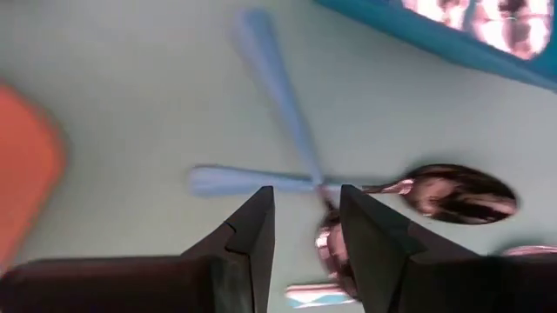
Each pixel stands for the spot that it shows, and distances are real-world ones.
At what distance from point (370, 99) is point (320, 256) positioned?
0.326 feet

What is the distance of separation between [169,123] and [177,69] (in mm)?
30

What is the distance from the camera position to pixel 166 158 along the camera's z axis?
0.544 ft

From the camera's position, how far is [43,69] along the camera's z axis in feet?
0.503

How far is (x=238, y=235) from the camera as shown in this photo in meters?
0.068

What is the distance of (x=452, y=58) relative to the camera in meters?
0.139

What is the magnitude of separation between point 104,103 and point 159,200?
64 mm

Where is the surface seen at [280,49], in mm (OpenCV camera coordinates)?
(1, -55, 145)

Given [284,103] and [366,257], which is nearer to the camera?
[366,257]

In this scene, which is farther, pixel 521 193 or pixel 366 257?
pixel 521 193

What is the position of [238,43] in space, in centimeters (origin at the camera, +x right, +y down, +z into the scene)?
(-2.0, -5.9, 14.5)

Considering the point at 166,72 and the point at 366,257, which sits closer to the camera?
the point at 366,257

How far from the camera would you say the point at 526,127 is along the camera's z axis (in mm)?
151

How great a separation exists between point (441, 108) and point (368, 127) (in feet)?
0.130

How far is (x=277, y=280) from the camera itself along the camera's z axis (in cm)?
18.8

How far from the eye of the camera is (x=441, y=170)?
150mm

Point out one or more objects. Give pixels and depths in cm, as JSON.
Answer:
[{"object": "silver spoon", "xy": [457, 193], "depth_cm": 14.8}]

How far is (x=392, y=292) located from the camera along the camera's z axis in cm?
6.7
